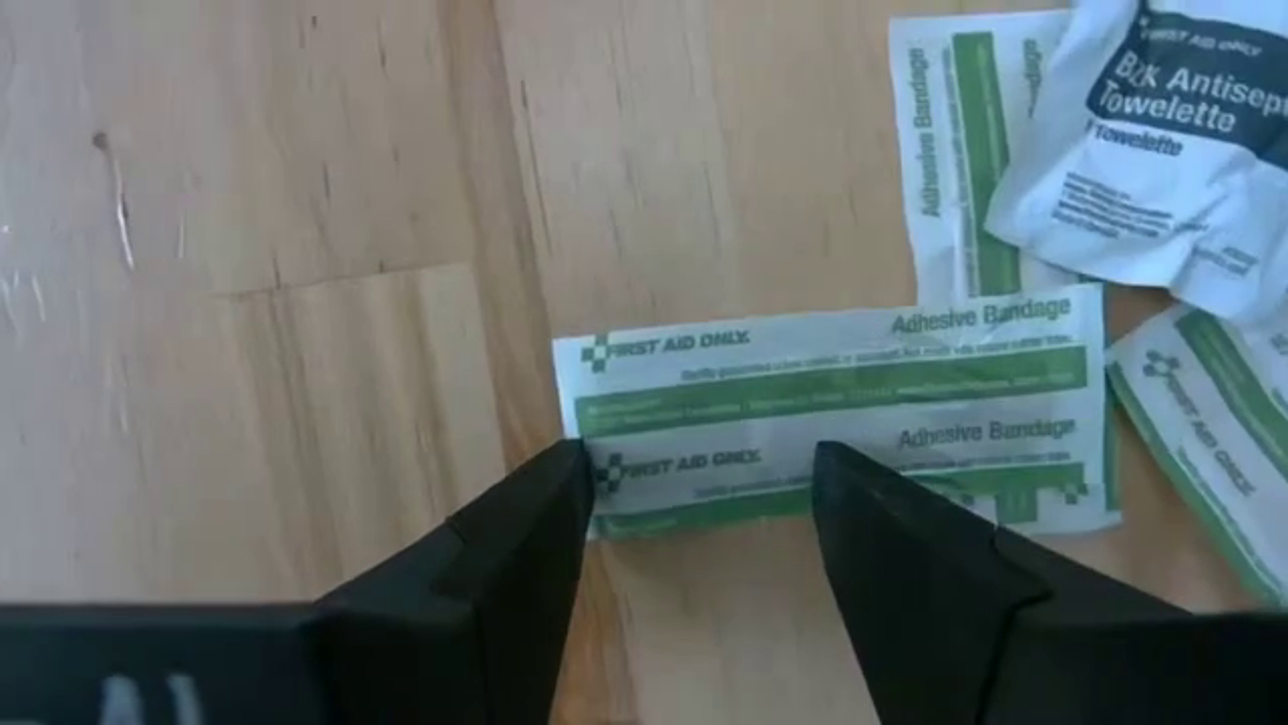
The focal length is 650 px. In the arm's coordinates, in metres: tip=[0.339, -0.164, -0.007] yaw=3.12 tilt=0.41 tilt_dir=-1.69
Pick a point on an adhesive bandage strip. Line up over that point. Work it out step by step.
Adhesive bandage strip: pixel (846, 411)
Where the gripper would land: (708, 481)
Offset right in the picture ~ 0.019 m
Offset up in the picture ~ 0.011 m
Picture right, in the arm's axes = (cos(yaw), sin(yaw)) = (cos(3.12), sin(3.12)) = (-1.000, 0.022)
Picture up, in the arm's axes = (-sin(yaw), cos(yaw)) = (-0.022, -1.000)
Move = offset right * picture right + offset up * picture up = 0.019 * (-1.000, 0.022) + 0.011 * (-0.022, -1.000) = (-0.019, -0.011) m
Target = tip + move = (0.339, -0.164) + (-0.019, -0.011) = (0.320, -0.175) m
Length of the move = sqrt((-0.019)**2 + (-0.011)**2) = 0.022 m
Already lined up (within 0.02 m)? 0.022 >= 0.02, so no
